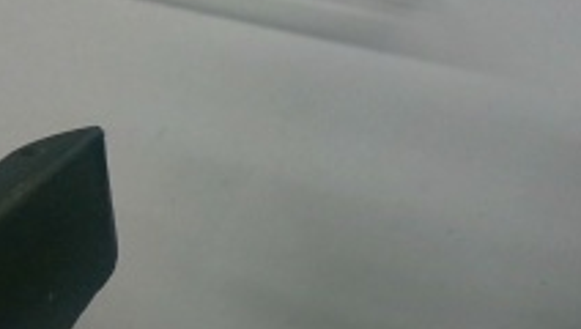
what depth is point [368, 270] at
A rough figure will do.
~127 millimeters
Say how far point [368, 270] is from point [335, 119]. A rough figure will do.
~38 millimeters
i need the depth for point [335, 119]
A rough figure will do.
~145 millimeters
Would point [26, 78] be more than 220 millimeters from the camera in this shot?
No
